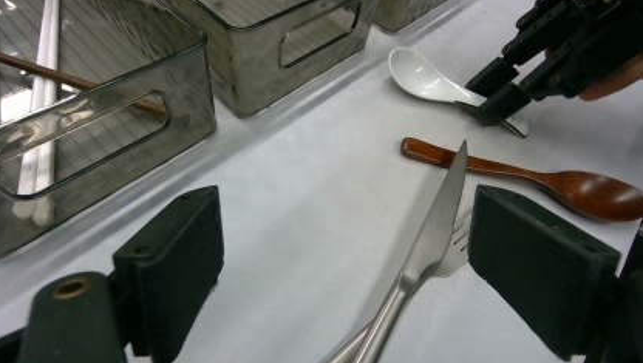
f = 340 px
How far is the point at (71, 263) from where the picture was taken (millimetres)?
About 183 mm from the camera.
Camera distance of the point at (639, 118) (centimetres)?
About 32.5 cm.
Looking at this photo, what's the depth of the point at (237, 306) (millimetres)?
It's roughly 185 mm from the lens.
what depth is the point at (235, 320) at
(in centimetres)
It's roughly 18.1 cm from the lens.
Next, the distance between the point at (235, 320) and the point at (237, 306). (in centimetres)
They're about 0.7 cm apart.
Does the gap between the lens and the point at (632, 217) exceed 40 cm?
No.
